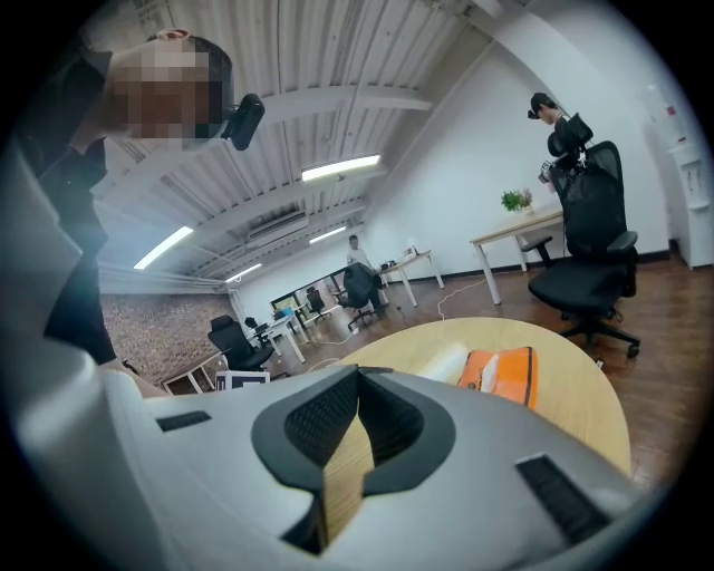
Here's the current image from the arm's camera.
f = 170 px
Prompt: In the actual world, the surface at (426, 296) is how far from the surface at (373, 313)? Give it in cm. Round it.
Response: 111 centimetres.

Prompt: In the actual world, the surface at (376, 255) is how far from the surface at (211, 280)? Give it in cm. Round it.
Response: 516 centimetres.

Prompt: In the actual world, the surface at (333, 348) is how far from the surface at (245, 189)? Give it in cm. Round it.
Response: 298 centimetres.

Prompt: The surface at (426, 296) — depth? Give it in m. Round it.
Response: 2.98 metres.

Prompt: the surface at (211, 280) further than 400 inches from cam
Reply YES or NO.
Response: NO.

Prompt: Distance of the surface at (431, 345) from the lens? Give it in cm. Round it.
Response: 40 centimetres.

